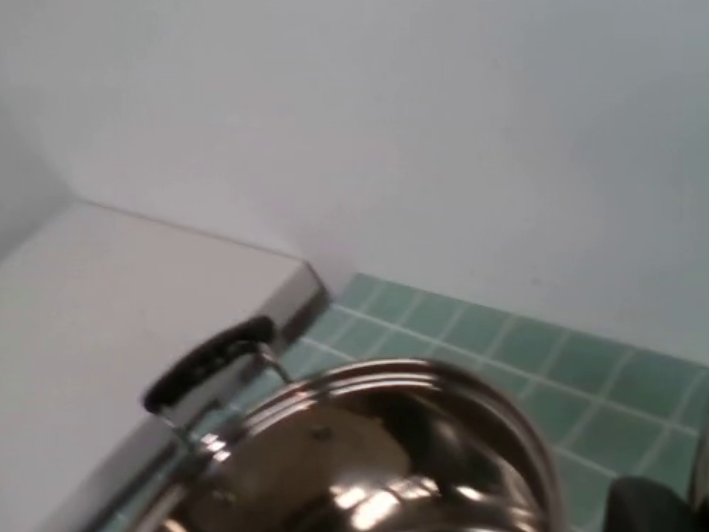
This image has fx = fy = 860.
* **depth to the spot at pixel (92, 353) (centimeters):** 86.7
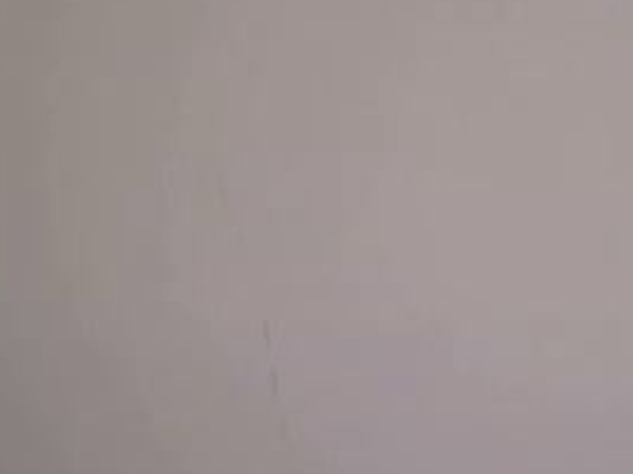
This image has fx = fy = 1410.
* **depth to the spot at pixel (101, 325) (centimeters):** 44.8
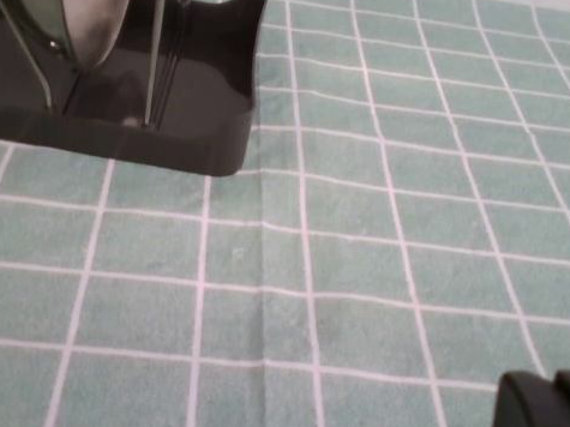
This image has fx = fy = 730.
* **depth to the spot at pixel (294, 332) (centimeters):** 28.8
